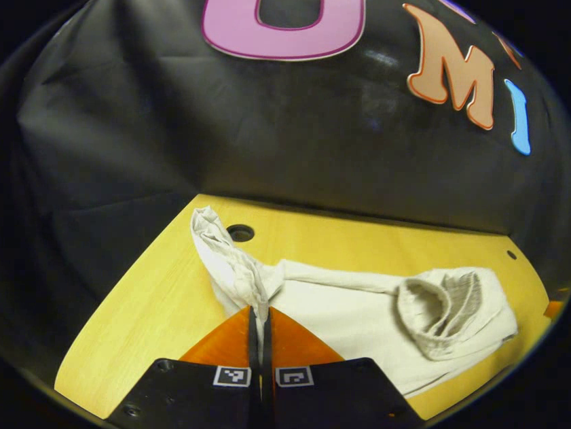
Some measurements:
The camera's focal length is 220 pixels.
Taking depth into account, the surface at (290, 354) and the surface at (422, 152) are 17.6 inches apart.
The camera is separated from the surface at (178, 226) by 15.0 inches.
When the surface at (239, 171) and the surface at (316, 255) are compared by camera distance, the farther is the surface at (239, 171).
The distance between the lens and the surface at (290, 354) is 3.4 inches.
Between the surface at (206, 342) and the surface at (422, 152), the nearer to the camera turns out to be the surface at (206, 342).
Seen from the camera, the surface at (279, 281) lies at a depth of 10.6 inches.
